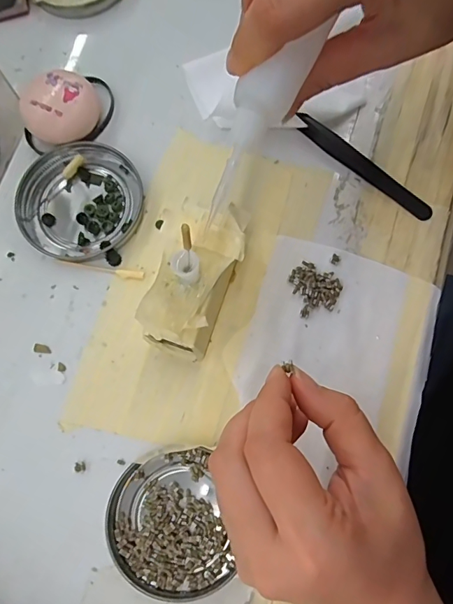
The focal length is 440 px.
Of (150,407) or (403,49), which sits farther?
(150,407)

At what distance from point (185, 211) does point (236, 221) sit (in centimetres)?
3.0

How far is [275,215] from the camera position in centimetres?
28.5

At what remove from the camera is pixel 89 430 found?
259 millimetres

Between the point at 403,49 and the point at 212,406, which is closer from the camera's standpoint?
the point at 403,49

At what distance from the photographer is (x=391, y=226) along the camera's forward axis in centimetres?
27.5

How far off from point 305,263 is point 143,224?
106 millimetres

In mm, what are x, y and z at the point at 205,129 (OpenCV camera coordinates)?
(-13, -113, 308)

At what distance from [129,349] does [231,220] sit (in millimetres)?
98

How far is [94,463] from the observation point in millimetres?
252

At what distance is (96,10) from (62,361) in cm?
25.0

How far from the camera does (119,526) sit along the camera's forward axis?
0.237 meters

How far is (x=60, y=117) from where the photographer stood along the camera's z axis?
0.298 m

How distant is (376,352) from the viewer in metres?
0.250

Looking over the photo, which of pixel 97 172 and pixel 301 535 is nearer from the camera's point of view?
pixel 301 535

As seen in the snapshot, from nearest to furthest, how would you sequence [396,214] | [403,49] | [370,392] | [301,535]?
[301,535], [403,49], [370,392], [396,214]

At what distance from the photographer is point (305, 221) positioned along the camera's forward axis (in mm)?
282

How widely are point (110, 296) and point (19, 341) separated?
62mm

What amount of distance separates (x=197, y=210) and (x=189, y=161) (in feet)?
0.201

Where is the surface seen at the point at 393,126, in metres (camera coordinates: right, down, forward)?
(0.109, -0.113, 0.292)

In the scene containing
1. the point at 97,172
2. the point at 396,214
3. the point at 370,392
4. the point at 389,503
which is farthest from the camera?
the point at 97,172

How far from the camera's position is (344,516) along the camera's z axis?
149mm

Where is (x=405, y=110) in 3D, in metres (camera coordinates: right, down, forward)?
(0.117, -0.123, 0.292)
